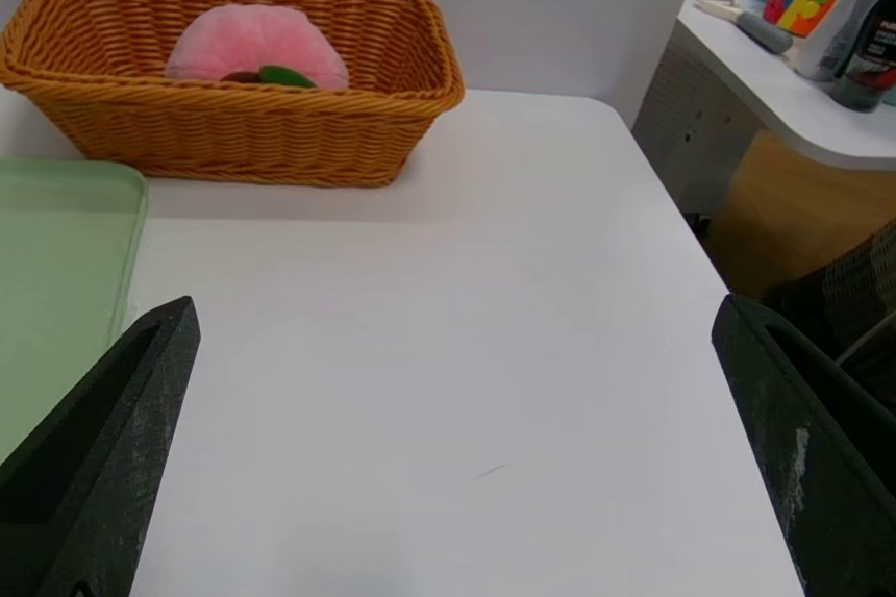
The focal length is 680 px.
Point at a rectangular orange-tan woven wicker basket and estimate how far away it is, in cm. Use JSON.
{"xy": [100, 21], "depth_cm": 52.3}
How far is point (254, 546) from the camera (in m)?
0.308
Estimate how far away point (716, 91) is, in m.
0.883
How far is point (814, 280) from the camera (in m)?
1.402
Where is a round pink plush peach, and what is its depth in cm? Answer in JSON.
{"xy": [244, 36], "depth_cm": 42.9}
